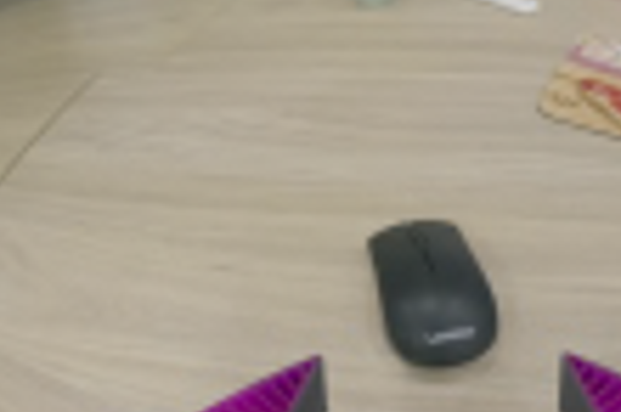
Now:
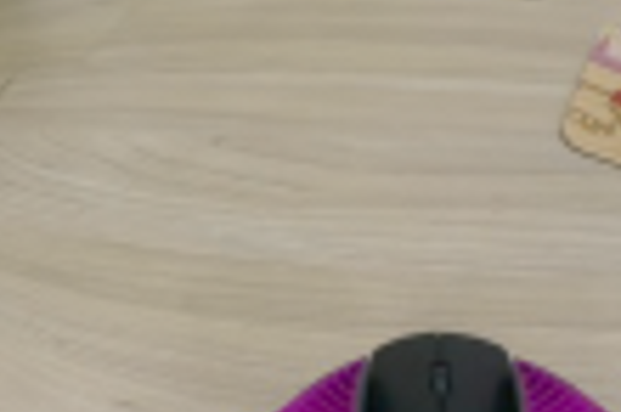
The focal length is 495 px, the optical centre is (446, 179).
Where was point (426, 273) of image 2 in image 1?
[437, 186]
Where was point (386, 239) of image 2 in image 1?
[411, 167]
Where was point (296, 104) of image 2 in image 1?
[345, 90]
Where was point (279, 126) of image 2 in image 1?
[333, 104]
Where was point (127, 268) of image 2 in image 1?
[223, 189]
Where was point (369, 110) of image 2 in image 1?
[398, 93]
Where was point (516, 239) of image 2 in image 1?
[500, 168]
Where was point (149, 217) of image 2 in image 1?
[239, 159]
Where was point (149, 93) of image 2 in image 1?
[228, 84]
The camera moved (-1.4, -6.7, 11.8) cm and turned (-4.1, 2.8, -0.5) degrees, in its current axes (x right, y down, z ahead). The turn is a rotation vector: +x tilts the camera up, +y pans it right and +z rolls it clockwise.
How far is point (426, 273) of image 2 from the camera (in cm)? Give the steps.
Match in image 1: (437, 186)
Lens distortion: small
With the camera's turn undone = (437, 186) rotated by (4.1, -2.8, 0.5) degrees = (413, 150)
Shift in y = 150 − 273 = -123 px
Pixels from centre = 150 − 179 = -29 px
Depth = (focal length × move down − pixels from centre × move ahead) / shift = (495 × (-6.7) − (-29) × 11.8) / (-123) = (-3316.5 − (-342.2)) / (-123) = -2974.3 / (-123) = 24.2 cm
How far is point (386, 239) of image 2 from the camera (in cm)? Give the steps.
Match in image 1: (411, 167)
Lens distortion: small
With the camera's turn undone = (411, 167) rotated by (4.1, -2.8, 0.5) degrees = (387, 131)
Shift in y = 131 − 239 = -108 px
Pixels from centre = 131 − 179 = -48 px
Depth = (focal length × move down − pixels from centre × move ahead) / shift = (495 × (-6.7) − (-48) × 11.8) / (-108) = (-3316.5 − (-566.4)) / (-108) = -2750.1 / (-108) = 25.5 cm
